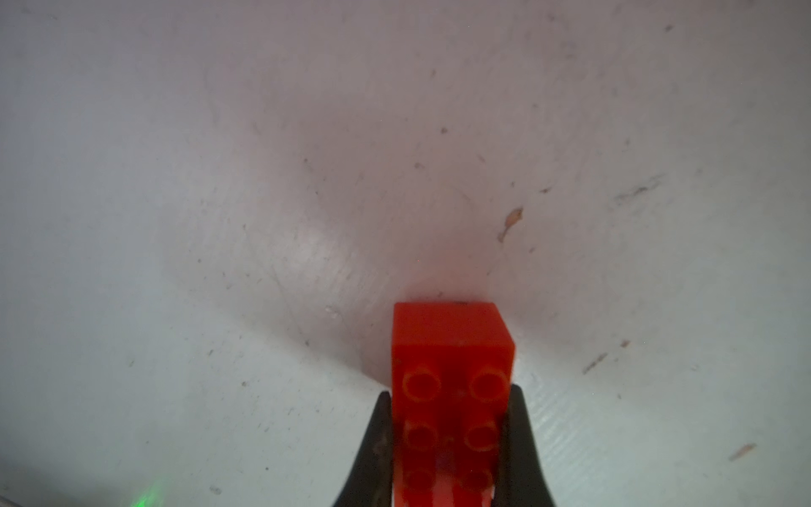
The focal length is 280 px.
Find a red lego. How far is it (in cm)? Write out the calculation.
Position in the image: (452, 342)
Edge pixels: (392, 404), (507, 404)
Apparent size = 507 - 392 = 115 px
Physical size: about 3.1 cm
Depth = focal length * physical size / apparent size = 280 * 3.1 / 115 = 7.5 cm
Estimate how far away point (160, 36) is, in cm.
7.4
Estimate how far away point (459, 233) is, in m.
0.086
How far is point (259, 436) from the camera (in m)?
0.115
